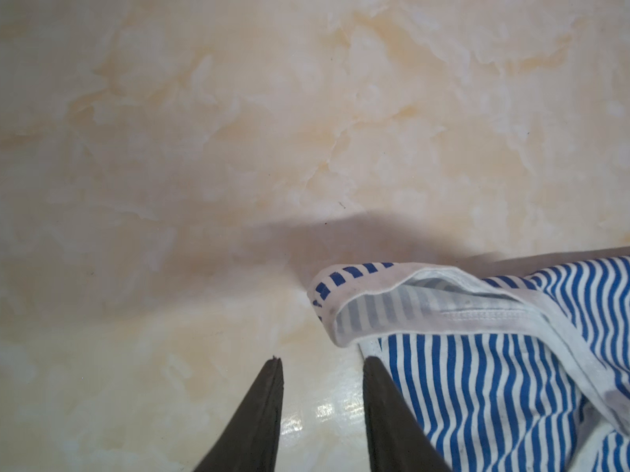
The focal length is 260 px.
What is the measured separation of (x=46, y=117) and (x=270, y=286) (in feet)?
0.47

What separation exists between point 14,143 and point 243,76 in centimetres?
12.0

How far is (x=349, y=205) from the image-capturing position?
0.511ft

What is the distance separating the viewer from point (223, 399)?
14.8cm

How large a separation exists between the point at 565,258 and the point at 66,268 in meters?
0.30

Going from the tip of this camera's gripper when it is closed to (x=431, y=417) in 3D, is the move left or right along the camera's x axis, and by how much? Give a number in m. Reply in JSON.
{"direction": "right", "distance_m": 0.068}

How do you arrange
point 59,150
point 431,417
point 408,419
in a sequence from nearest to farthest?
point 408,419
point 59,150
point 431,417

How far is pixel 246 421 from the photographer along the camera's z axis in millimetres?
68

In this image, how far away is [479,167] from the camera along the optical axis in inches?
6.52

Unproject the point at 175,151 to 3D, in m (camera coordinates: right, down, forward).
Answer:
(-0.076, -0.044, 0.144)

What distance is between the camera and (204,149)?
0.478 feet

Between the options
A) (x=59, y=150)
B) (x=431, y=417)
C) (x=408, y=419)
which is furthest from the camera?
(x=431, y=417)

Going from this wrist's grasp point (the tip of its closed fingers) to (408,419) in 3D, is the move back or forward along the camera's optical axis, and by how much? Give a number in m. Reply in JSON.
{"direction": "back", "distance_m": 0.029}

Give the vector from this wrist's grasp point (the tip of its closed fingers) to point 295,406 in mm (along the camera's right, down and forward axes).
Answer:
(-12, 43, 56)

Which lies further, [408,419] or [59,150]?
[59,150]

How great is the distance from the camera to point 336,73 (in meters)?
0.15

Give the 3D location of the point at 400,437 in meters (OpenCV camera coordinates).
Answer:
(0.020, 0.044, 0.062)

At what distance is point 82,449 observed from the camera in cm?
14.0

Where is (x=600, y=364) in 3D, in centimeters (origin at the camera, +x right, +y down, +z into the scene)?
(18.4, 7.7, 17.0)

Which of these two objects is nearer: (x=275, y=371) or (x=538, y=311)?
(x=275, y=371)

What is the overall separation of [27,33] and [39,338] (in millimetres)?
146

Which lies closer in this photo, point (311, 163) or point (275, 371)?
point (275, 371)

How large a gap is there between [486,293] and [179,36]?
21.5 centimetres

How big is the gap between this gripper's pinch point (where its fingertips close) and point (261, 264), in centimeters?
7.0

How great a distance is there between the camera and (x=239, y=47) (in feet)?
0.48

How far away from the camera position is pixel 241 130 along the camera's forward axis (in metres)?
0.15

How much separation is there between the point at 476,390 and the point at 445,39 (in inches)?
8.16
